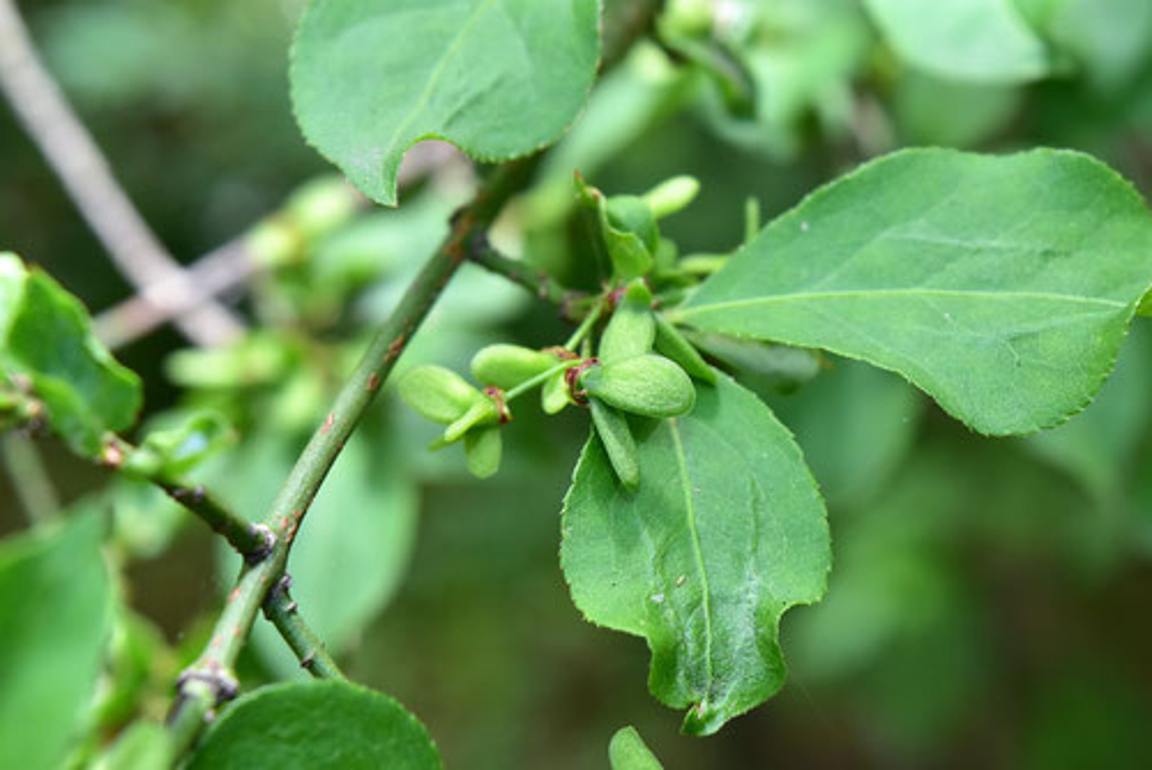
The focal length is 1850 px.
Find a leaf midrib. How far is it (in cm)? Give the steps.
Position in the image: (902, 293)
Edges: (680, 312), (1127, 303)
Span in pixels = sqrt((1127 - 680)^2 + (312 - 303)^2) = 447 px
True span: about 4.3 cm
Distance = focal length * true span / span in pixels = 1850 * 4.3 / 447 = 17.8 cm
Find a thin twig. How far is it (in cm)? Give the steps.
Position in the image: (321, 459)
Edges: (173, 741), (537, 155)
Span in pixels = sqrt((537 - 173)^2 + (741 - 155)^2) = 690 px
True span: about 6.4 cm
Distance = focal length * true span / span in pixels = 1850 * 6.4 / 690 = 17.2 cm
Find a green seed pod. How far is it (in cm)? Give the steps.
Position in the image: (641, 386)
Edges: (581, 376), (694, 393)
Span in pixels = sqrt((694 - 581)^2 + (393 - 376)^2) = 114 px
True span: about 1.0 cm
Distance = focal length * true span / span in pixels = 1850 * 1.0 / 114 = 16.2 cm
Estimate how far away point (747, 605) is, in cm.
17.0
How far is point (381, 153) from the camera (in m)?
0.173
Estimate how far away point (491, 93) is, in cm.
17.8
